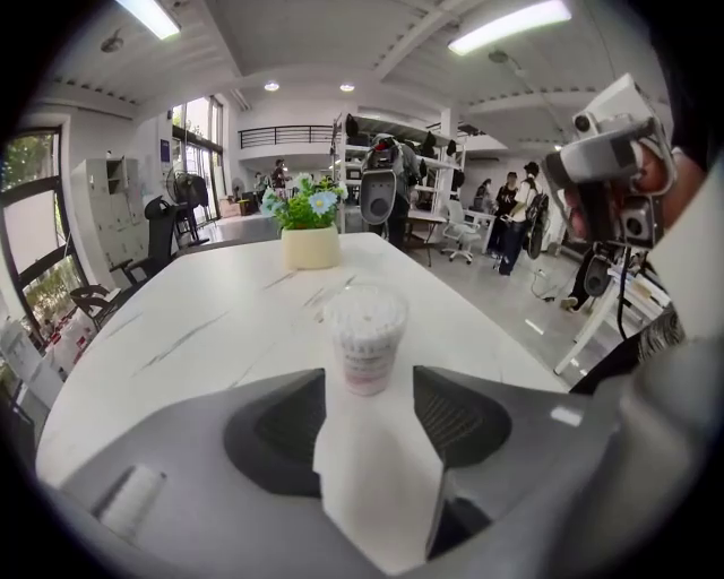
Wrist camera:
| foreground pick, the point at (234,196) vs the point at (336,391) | The point at (336,391) |
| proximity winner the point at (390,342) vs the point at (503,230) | The point at (390,342) |
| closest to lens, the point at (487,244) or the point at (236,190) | The point at (487,244) |
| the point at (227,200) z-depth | 14.6 feet |
